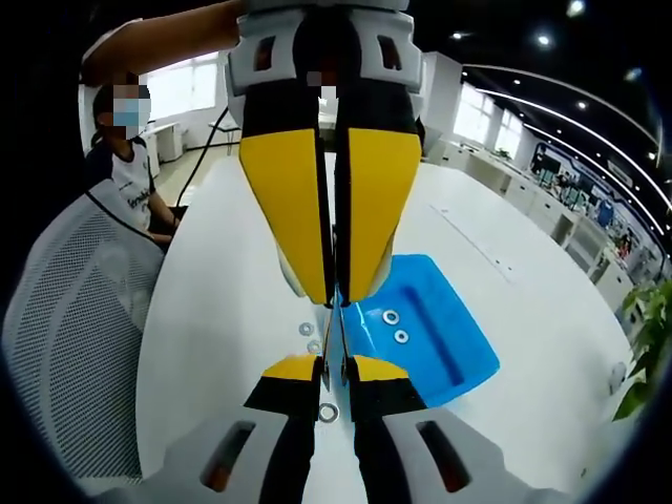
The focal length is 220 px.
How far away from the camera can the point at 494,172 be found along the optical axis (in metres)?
2.30

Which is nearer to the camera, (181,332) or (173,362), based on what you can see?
(173,362)

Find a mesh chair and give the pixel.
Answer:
[74, 337]

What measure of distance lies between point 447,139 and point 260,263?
4.77 meters

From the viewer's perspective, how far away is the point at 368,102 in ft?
0.17

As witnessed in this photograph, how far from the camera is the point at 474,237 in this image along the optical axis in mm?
435

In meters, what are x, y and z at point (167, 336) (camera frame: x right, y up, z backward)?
(-0.185, -0.086, -0.177)

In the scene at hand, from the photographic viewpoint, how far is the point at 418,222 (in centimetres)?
44.3

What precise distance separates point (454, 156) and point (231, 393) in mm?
3663

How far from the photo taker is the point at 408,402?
6.3 centimetres

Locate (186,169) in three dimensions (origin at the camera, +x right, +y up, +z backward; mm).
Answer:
(-2300, 1334, -2595)

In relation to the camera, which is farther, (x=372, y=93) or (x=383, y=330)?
(x=383, y=330)

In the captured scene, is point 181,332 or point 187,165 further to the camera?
point 187,165

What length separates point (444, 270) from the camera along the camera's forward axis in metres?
0.33

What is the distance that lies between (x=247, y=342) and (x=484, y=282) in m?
0.36

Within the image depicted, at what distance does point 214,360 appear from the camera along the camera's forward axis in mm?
174

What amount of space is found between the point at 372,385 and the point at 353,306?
122 mm

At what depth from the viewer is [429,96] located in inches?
119.64

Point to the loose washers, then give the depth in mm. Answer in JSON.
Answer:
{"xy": [314, 345], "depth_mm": 208}
